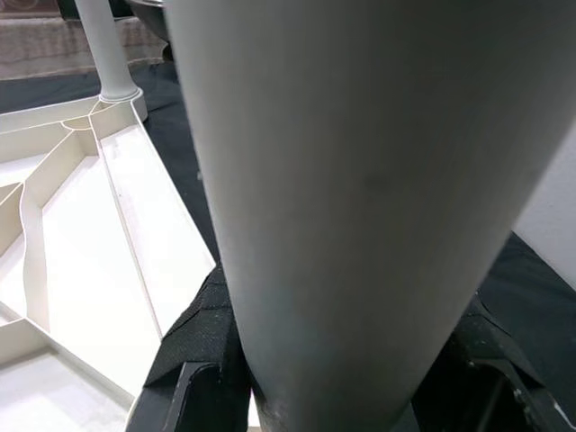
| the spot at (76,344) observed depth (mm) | 224 |
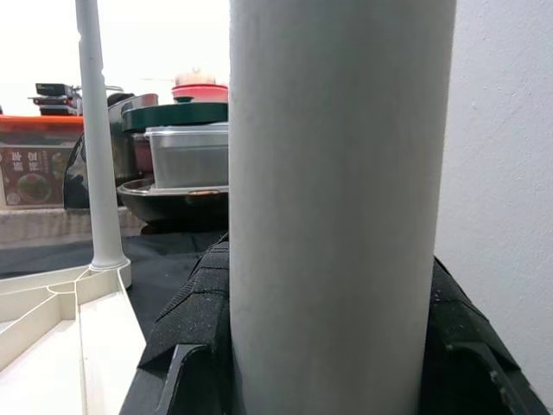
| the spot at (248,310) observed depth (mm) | 58 |
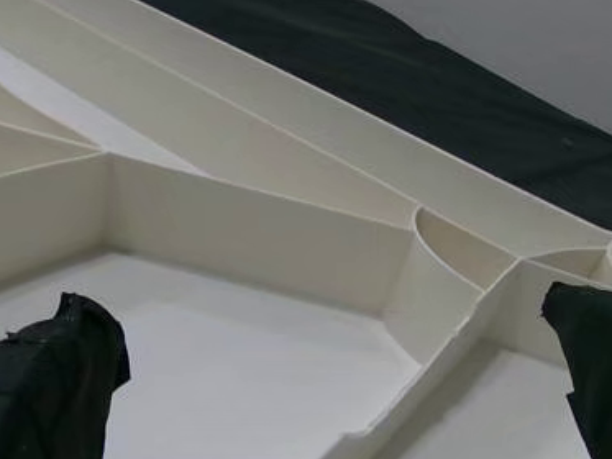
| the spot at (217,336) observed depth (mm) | 200 |
